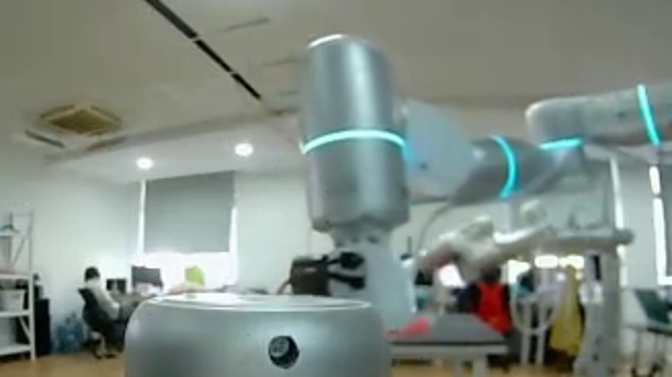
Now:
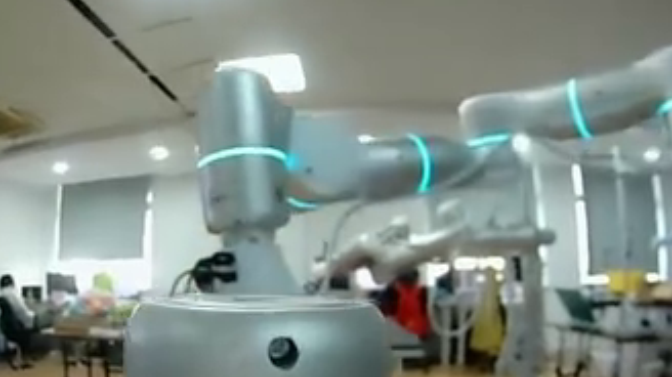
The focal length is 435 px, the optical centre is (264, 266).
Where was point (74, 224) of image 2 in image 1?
[159, 219]
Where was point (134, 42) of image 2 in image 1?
[216, 42]
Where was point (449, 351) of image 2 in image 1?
[529, 349]
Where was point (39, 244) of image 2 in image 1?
[125, 238]
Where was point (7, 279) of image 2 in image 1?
[92, 272]
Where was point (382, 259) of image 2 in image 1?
[468, 256]
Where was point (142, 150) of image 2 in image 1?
[227, 147]
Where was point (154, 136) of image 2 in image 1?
[238, 133]
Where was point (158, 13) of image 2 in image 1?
[240, 14]
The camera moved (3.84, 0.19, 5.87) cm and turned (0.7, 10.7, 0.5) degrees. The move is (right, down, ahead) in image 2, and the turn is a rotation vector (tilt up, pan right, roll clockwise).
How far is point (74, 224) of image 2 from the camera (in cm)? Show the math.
In image 1: (159, 219)
Lens distortion: too large to triangulate
Depth by eye ≈ 518.3 cm
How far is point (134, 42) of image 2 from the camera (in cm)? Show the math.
In image 1: (216, 42)
Lens distortion: too large to triangulate
Depth by eye ≈ 261.3 cm
